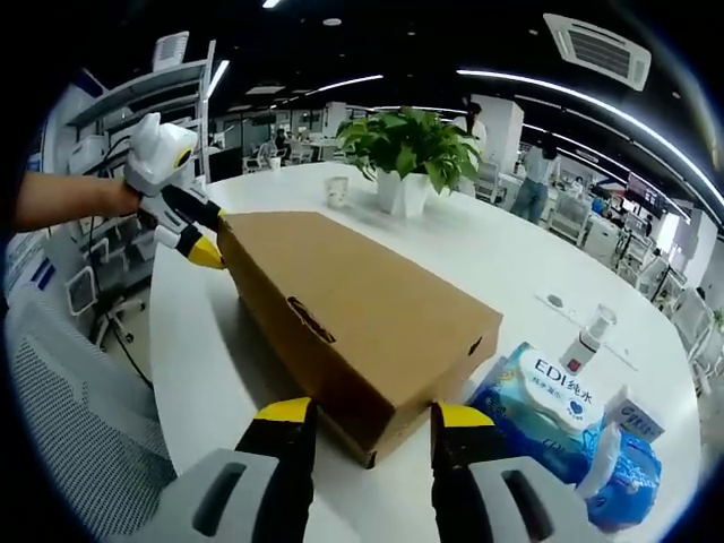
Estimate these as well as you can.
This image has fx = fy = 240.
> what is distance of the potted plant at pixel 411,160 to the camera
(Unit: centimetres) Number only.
45.4
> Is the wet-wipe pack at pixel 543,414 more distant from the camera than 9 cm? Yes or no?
yes
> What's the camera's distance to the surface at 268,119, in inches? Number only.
189.8
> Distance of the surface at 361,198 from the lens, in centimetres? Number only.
75.4
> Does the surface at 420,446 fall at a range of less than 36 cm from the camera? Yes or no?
yes
